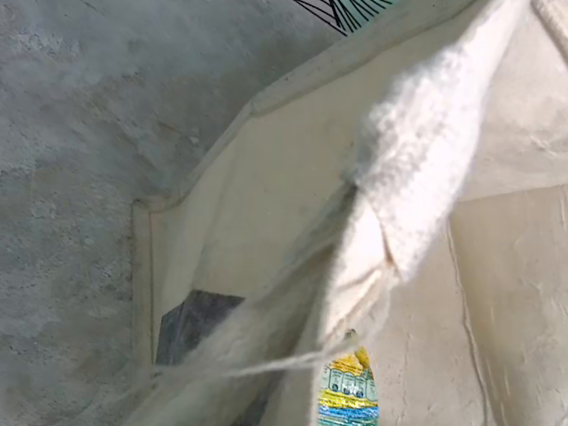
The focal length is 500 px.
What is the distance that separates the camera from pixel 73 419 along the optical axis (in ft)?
0.924

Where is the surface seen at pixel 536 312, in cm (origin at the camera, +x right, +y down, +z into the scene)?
(14.2, 5.4, 27.7)

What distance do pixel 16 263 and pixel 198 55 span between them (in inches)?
9.19

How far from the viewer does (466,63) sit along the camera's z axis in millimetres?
93

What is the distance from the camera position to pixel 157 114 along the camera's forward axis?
402mm

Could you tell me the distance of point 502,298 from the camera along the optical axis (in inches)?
11.59

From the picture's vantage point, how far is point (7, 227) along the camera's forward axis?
0.304 m

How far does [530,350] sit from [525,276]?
0.042 m

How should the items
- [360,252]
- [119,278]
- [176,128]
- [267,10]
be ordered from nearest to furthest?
[360,252], [119,278], [176,128], [267,10]

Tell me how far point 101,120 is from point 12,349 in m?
0.162

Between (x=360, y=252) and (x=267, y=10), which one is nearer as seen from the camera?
(x=360, y=252)

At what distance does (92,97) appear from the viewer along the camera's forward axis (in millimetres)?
374

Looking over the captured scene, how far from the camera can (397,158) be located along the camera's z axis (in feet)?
0.283

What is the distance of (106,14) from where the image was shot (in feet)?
1.348

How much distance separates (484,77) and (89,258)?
0.284 metres

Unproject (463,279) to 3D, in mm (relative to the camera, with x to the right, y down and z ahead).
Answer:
(116, 41, 320)

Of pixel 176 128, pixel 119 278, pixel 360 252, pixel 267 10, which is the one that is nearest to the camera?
pixel 360 252

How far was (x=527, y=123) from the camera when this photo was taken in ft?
0.562

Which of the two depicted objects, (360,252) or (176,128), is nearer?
(360,252)

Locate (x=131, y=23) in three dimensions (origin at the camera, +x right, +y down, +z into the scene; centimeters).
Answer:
(-12.1, -13.7, 42.3)

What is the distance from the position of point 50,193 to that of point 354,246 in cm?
29.2

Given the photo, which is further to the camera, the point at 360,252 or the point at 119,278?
the point at 119,278

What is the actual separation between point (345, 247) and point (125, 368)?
26.7cm
